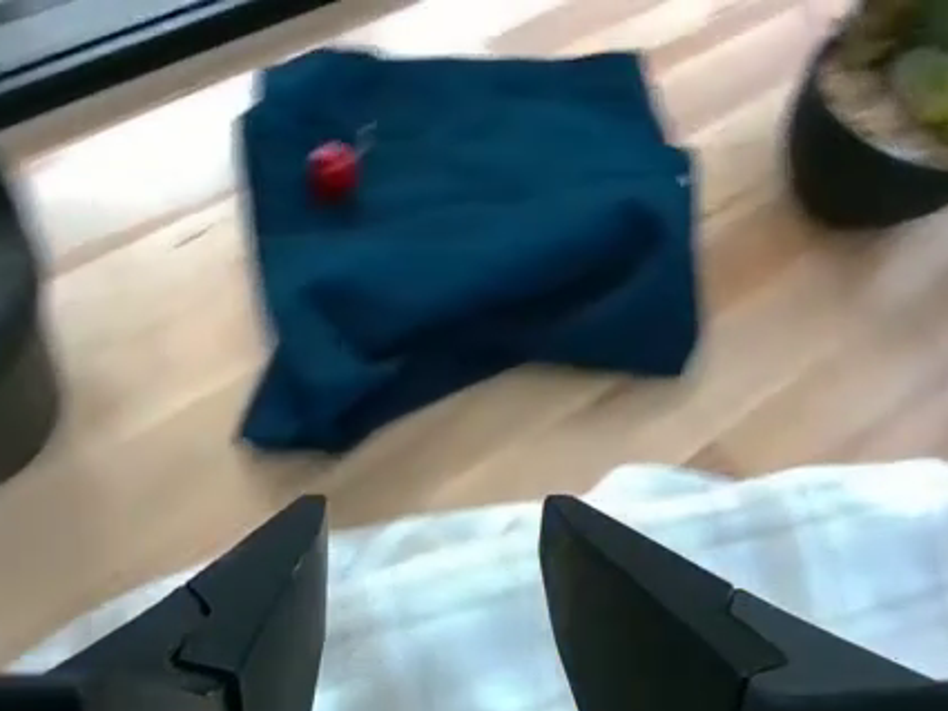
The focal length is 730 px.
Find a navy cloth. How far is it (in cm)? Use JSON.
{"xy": [502, 255], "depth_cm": 29.9}
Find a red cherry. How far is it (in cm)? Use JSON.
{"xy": [335, 157], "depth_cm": 33.7}
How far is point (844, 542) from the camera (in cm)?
26.3
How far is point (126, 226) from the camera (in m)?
0.34
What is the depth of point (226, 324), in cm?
31.8
